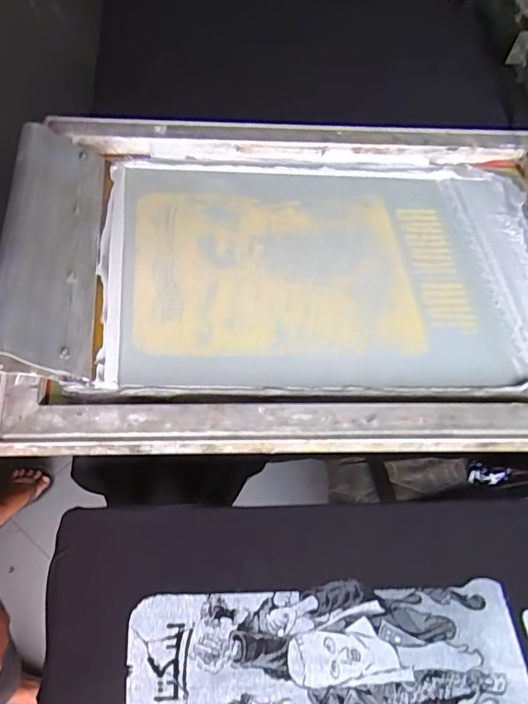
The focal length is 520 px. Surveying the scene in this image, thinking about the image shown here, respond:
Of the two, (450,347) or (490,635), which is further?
(450,347)

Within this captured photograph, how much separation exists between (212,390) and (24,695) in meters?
0.927

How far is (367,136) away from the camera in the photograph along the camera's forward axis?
753 millimetres

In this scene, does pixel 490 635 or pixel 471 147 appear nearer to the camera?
pixel 490 635

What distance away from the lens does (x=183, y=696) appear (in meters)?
0.353

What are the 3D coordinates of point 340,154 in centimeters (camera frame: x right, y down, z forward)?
(9.1, -24.8, 75.5)

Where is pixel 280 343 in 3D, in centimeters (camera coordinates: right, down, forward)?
(1.2, -0.3, 57.1)

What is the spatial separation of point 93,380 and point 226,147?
0.388m

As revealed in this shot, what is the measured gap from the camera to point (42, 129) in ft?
2.061

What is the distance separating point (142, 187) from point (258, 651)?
0.553 m

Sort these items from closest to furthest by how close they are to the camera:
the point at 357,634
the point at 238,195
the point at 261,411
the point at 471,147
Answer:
the point at 357,634 → the point at 261,411 → the point at 238,195 → the point at 471,147

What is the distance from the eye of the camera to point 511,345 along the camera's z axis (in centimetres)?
60.8

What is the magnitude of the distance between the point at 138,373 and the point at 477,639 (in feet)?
1.240

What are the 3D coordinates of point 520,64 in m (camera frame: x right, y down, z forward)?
(0.386, -0.431, 0.960)

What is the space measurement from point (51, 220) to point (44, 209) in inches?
0.59

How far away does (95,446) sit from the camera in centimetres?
44.3

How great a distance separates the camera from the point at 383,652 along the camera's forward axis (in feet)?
1.304

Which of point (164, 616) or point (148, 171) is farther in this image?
point (148, 171)

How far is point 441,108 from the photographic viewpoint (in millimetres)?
1126

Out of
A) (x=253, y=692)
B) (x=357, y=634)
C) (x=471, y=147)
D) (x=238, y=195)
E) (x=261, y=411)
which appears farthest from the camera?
(x=471, y=147)

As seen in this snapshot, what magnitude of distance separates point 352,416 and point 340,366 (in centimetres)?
7.6

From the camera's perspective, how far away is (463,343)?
1.969 ft

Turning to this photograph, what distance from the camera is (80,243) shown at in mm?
572
